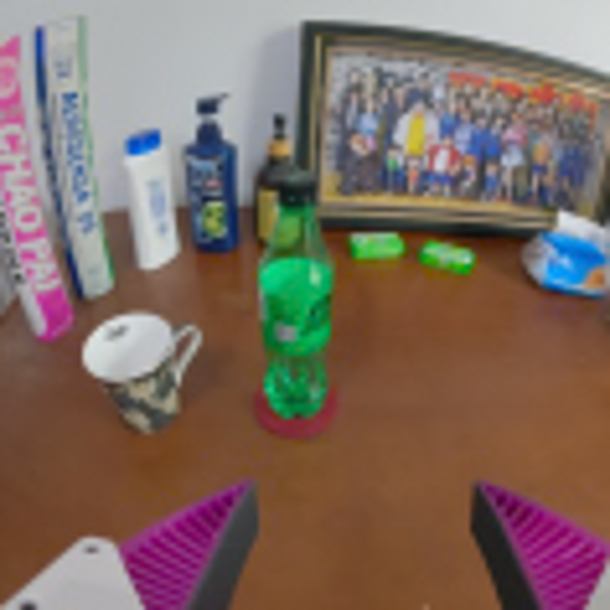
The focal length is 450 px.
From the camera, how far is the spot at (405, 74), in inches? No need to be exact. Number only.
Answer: 26
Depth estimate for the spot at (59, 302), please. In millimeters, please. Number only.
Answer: 538
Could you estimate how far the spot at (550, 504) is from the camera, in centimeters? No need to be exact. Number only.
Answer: 36
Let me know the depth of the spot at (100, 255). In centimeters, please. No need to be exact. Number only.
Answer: 60
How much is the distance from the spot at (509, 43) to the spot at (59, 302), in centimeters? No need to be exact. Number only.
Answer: 83
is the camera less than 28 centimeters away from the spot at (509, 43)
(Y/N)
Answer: N.
